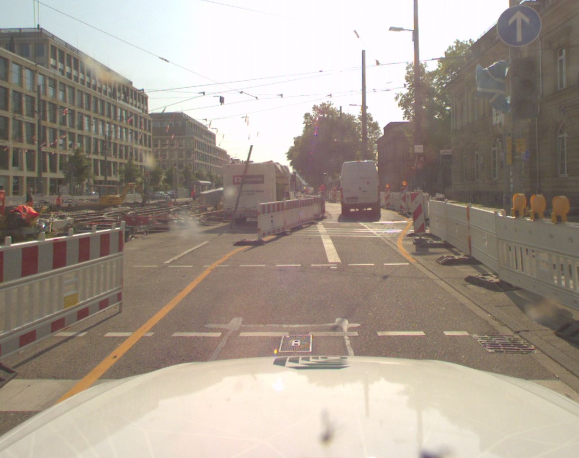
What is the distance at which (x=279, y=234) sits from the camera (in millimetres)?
13967

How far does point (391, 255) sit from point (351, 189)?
1222cm

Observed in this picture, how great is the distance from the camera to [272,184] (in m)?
17.5

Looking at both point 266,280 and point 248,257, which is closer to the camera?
point 266,280

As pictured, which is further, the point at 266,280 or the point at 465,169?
the point at 465,169

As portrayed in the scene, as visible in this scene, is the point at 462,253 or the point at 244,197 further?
the point at 244,197

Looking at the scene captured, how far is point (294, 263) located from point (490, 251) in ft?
11.7

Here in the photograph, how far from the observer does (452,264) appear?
27.3ft

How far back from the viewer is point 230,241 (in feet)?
42.3

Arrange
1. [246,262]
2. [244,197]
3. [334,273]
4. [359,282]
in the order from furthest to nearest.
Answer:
1. [244,197]
2. [246,262]
3. [334,273]
4. [359,282]

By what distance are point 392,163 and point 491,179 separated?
37.7 m

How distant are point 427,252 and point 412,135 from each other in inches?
2184

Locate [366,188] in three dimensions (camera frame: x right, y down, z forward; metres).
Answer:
(3.71, -1.88, 21.52)

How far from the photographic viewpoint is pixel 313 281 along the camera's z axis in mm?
7247

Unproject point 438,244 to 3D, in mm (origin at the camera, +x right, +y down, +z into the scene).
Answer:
(3529, 367, 10668)

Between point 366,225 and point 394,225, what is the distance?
1.00 m

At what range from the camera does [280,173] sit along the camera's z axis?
20.9 meters

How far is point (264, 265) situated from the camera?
8.86 m

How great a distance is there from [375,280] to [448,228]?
13.3 ft

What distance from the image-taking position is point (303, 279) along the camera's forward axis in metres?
7.48

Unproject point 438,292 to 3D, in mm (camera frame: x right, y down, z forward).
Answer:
(2094, 882, 6380)

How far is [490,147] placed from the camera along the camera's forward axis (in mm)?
30014

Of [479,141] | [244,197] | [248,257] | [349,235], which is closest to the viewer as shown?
[248,257]
